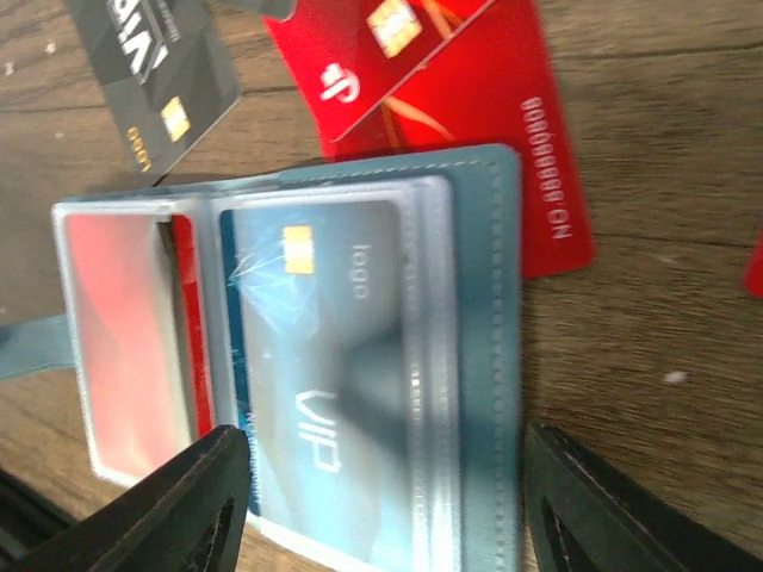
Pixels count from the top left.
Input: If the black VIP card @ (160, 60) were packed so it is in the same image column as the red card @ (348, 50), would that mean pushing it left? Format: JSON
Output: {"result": "no"}
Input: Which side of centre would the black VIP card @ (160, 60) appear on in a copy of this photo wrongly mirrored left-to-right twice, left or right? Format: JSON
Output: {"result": "left"}
